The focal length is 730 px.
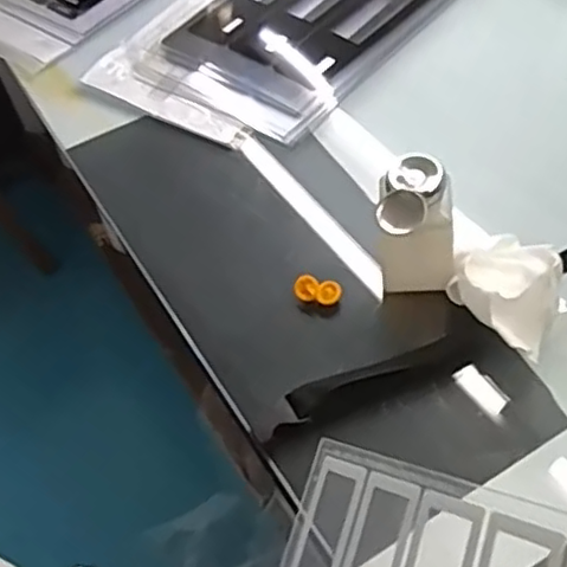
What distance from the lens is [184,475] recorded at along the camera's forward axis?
2.039 m

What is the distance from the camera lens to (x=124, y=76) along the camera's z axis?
0.810 m

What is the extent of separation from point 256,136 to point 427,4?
258 mm

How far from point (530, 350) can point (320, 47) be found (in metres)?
0.429

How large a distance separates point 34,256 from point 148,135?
1132 mm

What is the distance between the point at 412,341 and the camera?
56.7cm

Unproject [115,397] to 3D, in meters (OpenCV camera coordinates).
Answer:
(-0.453, 0.306, 1.990)

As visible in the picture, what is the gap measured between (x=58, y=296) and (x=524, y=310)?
1.525 metres

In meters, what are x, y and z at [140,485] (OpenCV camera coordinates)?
(-0.395, 0.558, 2.037)

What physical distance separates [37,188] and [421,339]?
4.271 ft

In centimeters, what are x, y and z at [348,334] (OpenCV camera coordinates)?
(5.1, 4.0, 57.7)

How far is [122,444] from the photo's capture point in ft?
6.629

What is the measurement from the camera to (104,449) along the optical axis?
2021 millimetres

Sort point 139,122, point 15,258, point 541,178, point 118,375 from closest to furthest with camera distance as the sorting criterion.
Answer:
point 139,122
point 541,178
point 15,258
point 118,375

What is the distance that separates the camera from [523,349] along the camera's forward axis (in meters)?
0.499

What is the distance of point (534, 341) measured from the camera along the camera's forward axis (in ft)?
1.662

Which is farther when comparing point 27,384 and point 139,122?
point 27,384

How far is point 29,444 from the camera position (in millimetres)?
1985

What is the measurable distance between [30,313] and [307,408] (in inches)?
59.01

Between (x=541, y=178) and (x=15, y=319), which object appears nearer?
(x=541, y=178)

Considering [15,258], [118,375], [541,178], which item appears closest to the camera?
[541,178]

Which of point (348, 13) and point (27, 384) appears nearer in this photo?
point (348, 13)

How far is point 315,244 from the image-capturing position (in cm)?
61.9
